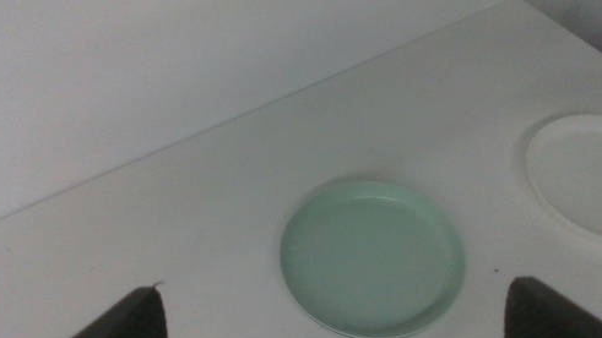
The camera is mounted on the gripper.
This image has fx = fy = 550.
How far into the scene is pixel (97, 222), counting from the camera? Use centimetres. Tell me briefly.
The depth of pixel (97, 222) is 62.8 centimetres.
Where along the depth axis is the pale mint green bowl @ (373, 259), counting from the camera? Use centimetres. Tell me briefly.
In camera coordinates, the pale mint green bowl @ (373, 259) has a depth of 57.3 centimetres.
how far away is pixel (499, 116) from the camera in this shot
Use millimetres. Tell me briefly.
The camera sees pixel (499, 116) at a depth of 689 millimetres.
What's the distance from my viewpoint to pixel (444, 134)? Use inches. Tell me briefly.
The distance from the camera to pixel (444, 134) is 26.7 inches.
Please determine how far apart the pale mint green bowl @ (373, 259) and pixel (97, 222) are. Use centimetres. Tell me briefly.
distance from the pale mint green bowl @ (373, 259) to pixel (97, 222) is roughly 30.8 centimetres
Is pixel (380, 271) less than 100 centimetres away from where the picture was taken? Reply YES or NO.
YES.
